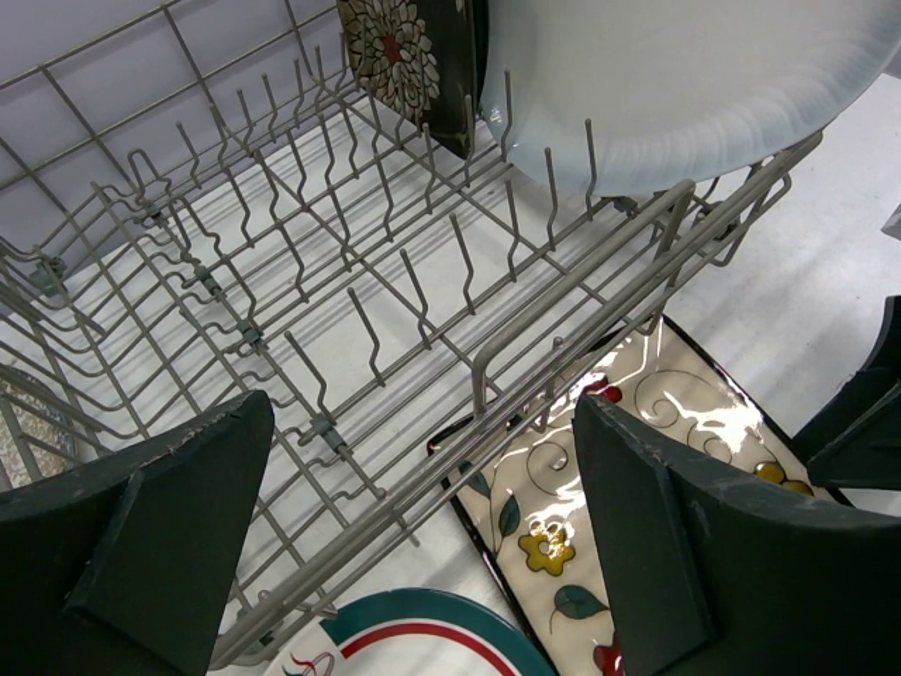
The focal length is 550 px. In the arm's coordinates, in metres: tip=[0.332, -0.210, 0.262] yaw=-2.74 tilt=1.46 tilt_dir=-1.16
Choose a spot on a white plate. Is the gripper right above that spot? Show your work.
White plate: at (693, 88)
Spot straight below the gripper: (471, 576)
Error right in the picture ≈ 0.159 m
Error up in the picture ≈ 0.266 m
Picture right, in the arm's axes = (cos(yaw), sin(yaw)) = (cos(-2.74), sin(-2.74)) = (-0.920, -0.391)
Picture up, in the arm's axes = (-sin(yaw), cos(yaw)) = (0.391, -0.920)
Move = error right × picture right + error up × picture up = 0.159 × (-0.920, -0.391) + 0.266 × (0.391, -0.920) = (-0.042, -0.307) m
Target = tip + move = (0.332, -0.210) + (-0.042, -0.307) = (0.290, -0.517) m
Length of the move = √((-0.042)² + (-0.307)²) = 0.310 m
Lined up (within 0.02 m)? 0.310 ≥ 0.02, so no
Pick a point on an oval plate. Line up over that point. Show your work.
Oval plate: at (401, 633)
Spot straight below the gripper: (471, 576)
Error right in the picture ≈ -0.042 m
Error up in the picture ≈ -0.033 m
Picture right, in the arm's axes = (cos(yaw), sin(yaw)) = (cos(-2.74), sin(-2.74)) = (-0.920, -0.391)
Picture up, in the arm's axes = (-sin(yaw), cos(yaw)) = (0.391, -0.920)
Move = error right × picture right + error up × picture up = -0.042 × (-0.920, -0.391) + (-0.033) × (0.391, -0.920) = (0.026, 0.047) m
Target = tip + move = (0.332, -0.210) + (0.026, 0.047) = (0.358, -0.163) m
Length of the move = √(0.026² + 0.047²) = 0.054 m
Lined up before moving (within 0.02 m)? 0.054 ≥ 0.02, so no
